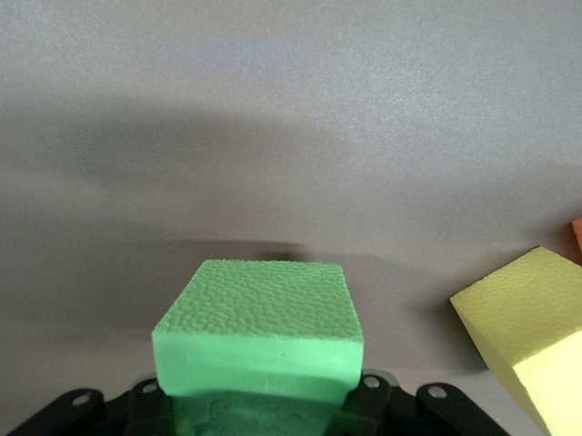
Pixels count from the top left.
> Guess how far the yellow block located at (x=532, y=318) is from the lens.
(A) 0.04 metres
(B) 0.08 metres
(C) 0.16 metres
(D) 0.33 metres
C
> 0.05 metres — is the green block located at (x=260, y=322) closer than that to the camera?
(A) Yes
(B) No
B
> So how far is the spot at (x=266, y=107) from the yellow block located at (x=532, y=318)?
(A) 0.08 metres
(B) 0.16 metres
B
